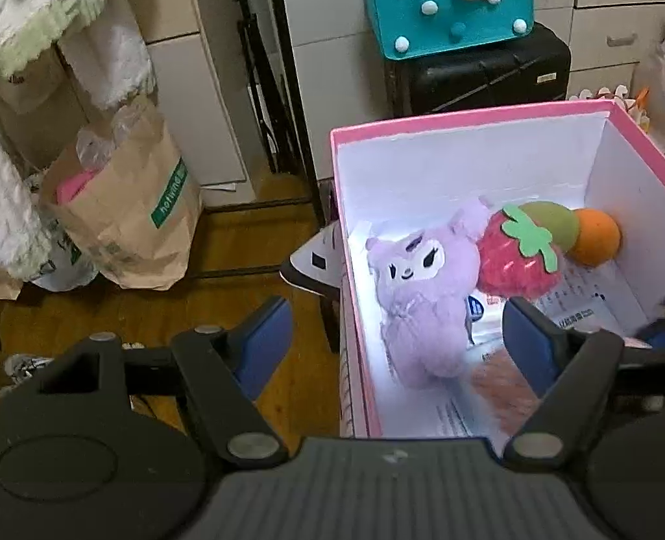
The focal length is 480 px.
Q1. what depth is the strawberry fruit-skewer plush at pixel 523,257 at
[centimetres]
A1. 27.4 cm

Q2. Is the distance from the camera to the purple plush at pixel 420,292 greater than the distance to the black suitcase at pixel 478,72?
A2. no

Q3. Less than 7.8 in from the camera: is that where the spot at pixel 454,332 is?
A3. no

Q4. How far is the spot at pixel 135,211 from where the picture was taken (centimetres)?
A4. 89.5 cm

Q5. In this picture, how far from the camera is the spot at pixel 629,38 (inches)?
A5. 39.2 in

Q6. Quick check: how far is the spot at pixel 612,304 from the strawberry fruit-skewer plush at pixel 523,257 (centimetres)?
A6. 9.5 cm

